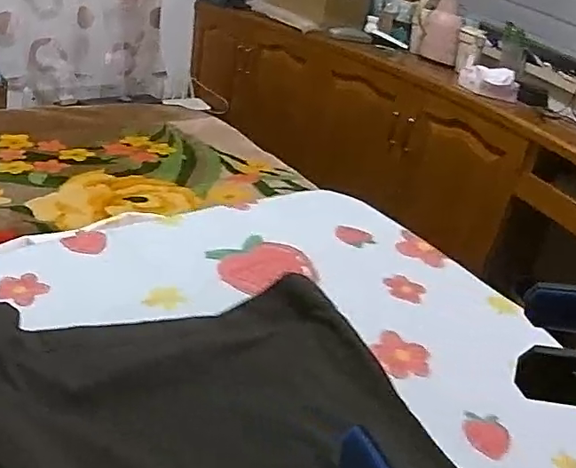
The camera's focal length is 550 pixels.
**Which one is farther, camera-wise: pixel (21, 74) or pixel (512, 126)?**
pixel (21, 74)

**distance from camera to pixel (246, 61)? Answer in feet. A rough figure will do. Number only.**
7

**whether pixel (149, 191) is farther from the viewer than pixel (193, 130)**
No

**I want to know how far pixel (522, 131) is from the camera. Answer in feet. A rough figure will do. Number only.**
4

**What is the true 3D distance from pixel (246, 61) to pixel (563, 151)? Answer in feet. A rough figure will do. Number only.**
4

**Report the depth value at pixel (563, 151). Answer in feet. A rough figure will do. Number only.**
4

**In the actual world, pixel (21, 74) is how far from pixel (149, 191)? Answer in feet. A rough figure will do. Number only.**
4

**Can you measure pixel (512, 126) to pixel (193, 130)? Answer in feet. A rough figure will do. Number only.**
3

